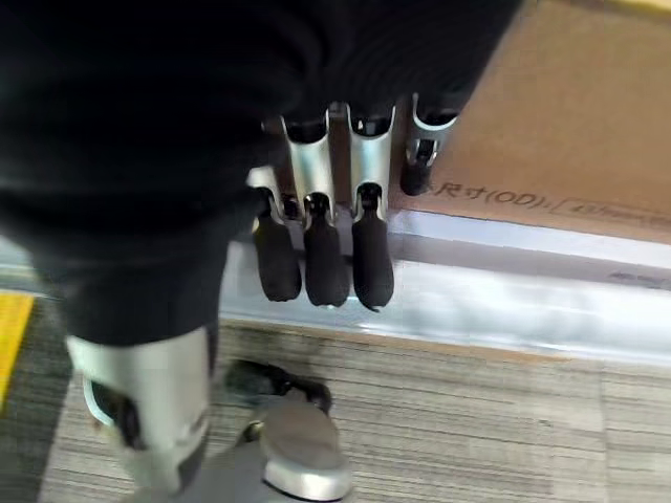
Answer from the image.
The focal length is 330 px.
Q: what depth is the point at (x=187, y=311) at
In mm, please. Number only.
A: 61
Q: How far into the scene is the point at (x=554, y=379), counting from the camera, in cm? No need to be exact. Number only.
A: 60
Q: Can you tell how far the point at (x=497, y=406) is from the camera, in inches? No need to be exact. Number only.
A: 23
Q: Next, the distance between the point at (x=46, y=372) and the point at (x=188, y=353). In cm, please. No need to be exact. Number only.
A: 66
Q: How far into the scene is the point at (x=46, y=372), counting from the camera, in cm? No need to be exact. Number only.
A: 55
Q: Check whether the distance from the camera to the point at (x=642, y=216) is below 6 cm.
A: no
